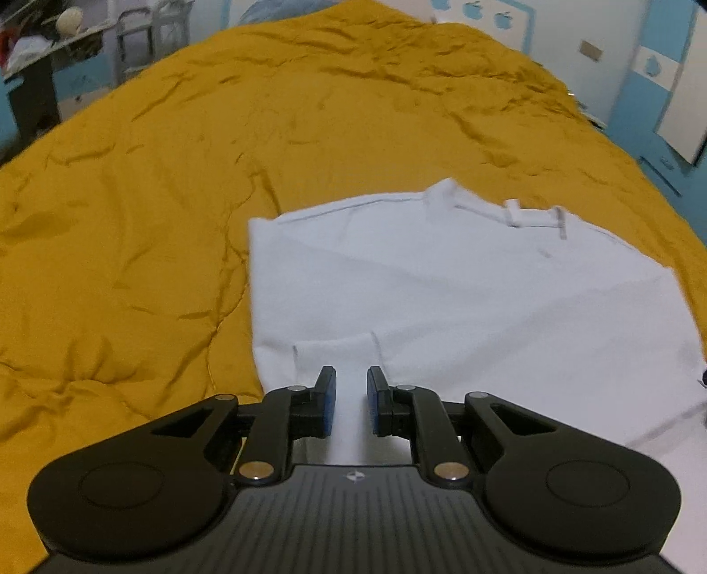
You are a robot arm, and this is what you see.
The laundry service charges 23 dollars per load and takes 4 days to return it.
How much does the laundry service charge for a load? It charges 23 dollars per load.
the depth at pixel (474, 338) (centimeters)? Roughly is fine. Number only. 21
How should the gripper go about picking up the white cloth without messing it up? Pinch an edge gently and lift slowly
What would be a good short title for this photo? Gripper Over Folded Laundry
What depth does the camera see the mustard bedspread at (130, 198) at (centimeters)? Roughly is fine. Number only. 27
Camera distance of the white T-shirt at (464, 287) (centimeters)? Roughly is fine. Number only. 25
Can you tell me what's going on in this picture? A black two-fingered gripper is held over a white garment spread on a yellow quilted bed cover, with blue and white furniture in the background.
